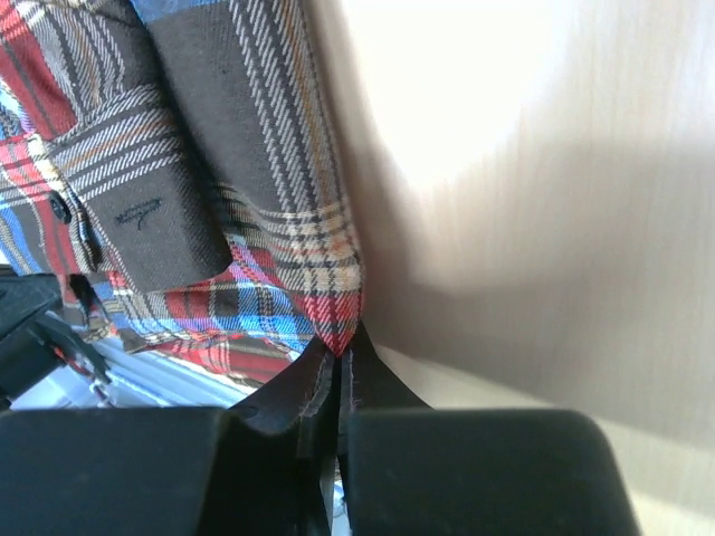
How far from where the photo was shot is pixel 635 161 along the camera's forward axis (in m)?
0.073

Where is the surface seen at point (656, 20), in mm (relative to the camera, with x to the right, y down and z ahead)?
(41, -35, 60)

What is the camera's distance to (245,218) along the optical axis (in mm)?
126

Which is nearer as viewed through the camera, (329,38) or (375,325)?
(329,38)

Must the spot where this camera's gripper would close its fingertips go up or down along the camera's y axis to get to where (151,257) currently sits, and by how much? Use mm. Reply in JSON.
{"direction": "up", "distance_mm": 23}

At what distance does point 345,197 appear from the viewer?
0.366 feet

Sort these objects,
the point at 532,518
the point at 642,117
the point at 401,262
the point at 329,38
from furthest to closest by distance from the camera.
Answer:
the point at 401,262
the point at 329,38
the point at 642,117
the point at 532,518

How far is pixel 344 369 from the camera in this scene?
10.0cm

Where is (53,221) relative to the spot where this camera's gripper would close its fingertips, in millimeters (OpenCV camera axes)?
(-130, -41, 44)

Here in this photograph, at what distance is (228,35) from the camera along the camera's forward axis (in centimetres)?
8.9

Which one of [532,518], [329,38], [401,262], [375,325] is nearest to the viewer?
[532,518]

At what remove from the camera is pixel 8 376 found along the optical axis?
16.15 inches

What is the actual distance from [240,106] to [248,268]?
0.057 m

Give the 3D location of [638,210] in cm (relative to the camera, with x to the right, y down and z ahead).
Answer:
(4.9, -1.1, 7.7)

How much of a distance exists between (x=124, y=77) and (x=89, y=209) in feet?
0.138

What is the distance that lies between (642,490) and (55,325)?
18.41 inches

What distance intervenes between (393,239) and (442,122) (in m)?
0.036

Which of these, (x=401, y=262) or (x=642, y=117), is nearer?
(x=642, y=117)

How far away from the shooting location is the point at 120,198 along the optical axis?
0.400 feet

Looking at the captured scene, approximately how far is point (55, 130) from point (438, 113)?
4.23 inches

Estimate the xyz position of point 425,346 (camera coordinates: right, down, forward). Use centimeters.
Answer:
(2.0, 2.3, 13.7)

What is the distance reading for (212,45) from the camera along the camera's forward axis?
92 mm

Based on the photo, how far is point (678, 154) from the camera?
69 millimetres

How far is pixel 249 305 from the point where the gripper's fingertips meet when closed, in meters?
0.033

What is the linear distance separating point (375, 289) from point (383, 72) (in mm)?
64

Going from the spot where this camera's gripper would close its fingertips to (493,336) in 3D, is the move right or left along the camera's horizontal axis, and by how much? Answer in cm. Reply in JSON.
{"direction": "right", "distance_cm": 4.1}

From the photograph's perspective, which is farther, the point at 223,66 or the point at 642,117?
the point at 223,66
